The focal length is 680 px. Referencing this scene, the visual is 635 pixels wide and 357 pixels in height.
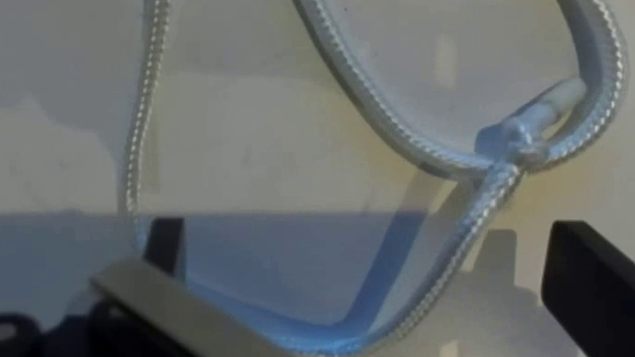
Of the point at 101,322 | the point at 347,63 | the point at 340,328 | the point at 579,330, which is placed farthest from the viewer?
the point at 340,328

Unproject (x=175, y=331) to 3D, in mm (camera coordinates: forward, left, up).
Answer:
(100, 21, -23)

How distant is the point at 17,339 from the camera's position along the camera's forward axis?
3.83 inches

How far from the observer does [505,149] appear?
184mm

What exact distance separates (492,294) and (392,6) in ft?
0.278

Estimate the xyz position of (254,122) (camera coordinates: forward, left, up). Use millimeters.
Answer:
(184, 17, 15)

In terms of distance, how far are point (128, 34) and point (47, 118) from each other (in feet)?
0.108

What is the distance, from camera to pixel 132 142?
0.183m

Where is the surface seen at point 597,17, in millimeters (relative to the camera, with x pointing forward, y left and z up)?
(176, -69, 40)

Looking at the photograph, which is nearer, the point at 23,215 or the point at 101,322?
the point at 101,322

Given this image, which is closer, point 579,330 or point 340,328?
point 579,330

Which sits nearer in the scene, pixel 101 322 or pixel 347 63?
pixel 101 322

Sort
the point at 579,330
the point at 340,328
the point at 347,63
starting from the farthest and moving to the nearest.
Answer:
the point at 340,328 > the point at 347,63 > the point at 579,330

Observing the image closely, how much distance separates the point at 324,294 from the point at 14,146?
97 millimetres

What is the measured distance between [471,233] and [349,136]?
4.0 centimetres

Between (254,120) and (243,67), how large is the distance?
0.015m

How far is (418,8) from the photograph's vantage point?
17.9 centimetres

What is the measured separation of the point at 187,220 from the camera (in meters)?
0.188

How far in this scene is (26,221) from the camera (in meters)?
0.186

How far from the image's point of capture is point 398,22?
7.07 inches

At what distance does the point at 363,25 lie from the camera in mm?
179

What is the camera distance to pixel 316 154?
0.611ft

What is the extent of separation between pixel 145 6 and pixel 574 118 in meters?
0.117
